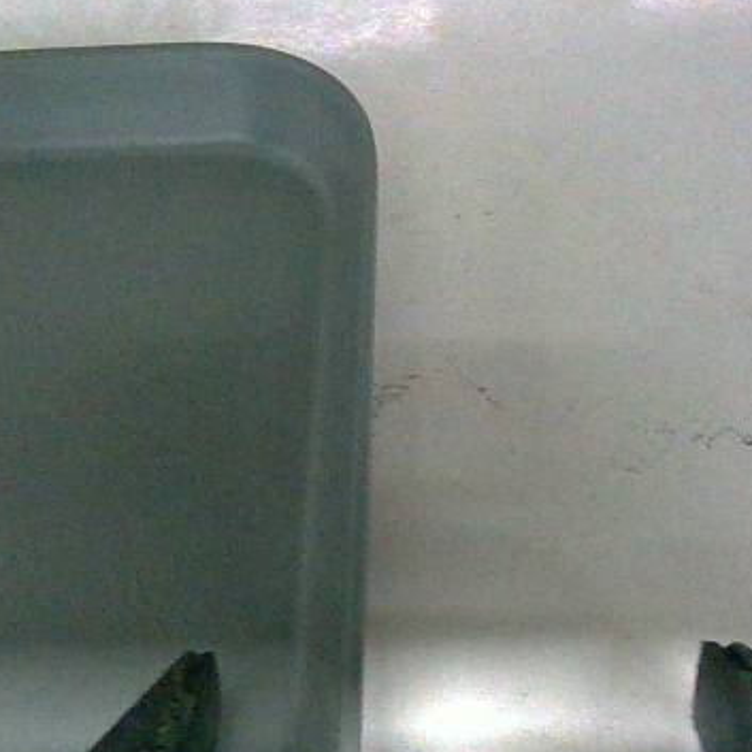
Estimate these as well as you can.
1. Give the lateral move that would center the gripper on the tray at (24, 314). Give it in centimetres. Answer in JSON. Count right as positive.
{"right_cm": -6.8}
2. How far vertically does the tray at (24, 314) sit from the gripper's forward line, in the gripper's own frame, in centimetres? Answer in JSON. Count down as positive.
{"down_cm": -2.4}
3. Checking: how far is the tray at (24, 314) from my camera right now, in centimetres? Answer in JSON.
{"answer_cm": 14.0}
